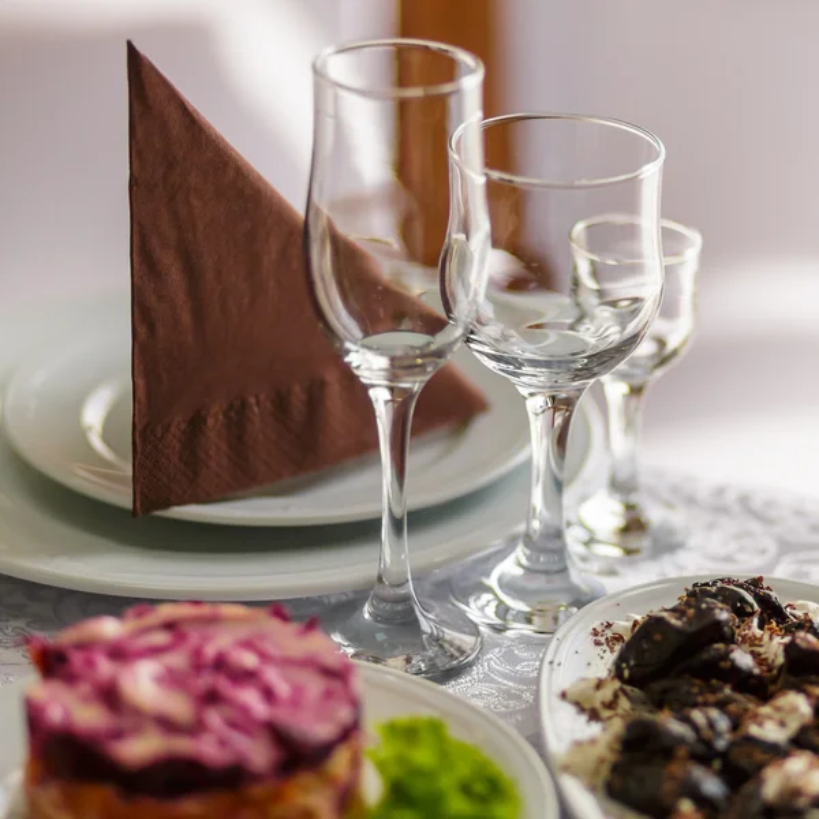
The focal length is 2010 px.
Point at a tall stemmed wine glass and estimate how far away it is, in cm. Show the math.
Location: (397, 291)
Endpoints: (392, 40), (403, 668)
Apparent size = √((403 - 392)² + (668 - 40)²) = 628 px
Physical size ≈ 20.6 cm
Distance = focal length × physical size / apparent size = 2010 × 20.6 / 628 = 65.9 cm
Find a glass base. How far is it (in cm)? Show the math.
Location: (404, 636)
Endpoints: (320, 621), (479, 647)
Apparent size = √((479 - 320)² + (647 - 621)²) = 161 px
Physical size ≈ 5.7 cm
Distance = focal length × physical size / apparent size = 2010 × 5.7 / 161 = 71.2 cm
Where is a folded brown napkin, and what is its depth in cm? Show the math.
Location: (235, 322)
Endpoints: (128, 44), (292, 474)
Apparent size = √((292 - 128)² + (474 - 44)²) = 460 px
Physical size ≈ 17.1 cm
Distance = focal length × physical size / apparent size = 2010 × 17.1 / 460 = 74.7 cm
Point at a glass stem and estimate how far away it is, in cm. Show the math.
Location: (395, 503)
Endpoints: (392, 620), (395, 388)
Apparent size = √((395 - 392)² + (620 - 388)²) = 232 px
Physical size ≈ 8.1 cm
Distance = focal length × physical size / apparent size = 2010 × 8.1 / 232 = 70.2 cm
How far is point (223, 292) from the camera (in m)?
0.75
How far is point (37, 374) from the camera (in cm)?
83.8
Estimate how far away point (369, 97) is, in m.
0.63
